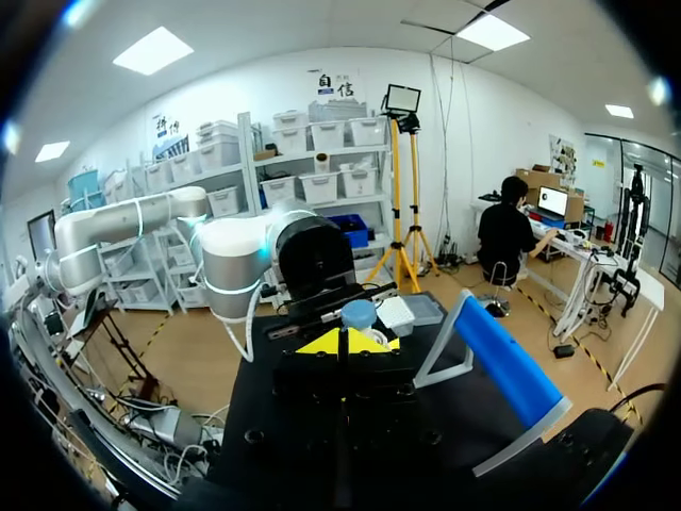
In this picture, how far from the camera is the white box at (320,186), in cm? It's about 166.4 centimetres away.
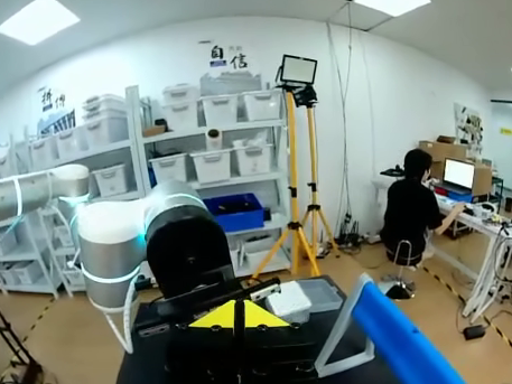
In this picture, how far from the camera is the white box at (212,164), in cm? It's about 167.0 centimetres away.
